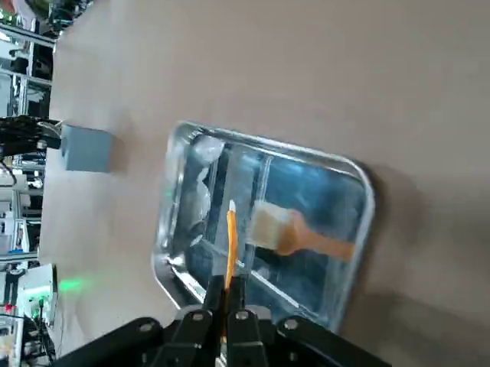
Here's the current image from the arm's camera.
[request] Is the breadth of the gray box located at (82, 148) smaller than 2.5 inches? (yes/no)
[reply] No
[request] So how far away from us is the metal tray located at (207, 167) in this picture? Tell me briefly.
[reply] Roughly 13.2 inches.
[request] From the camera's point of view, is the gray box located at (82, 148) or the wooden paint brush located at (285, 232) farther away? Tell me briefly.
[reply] The gray box lies farther out.
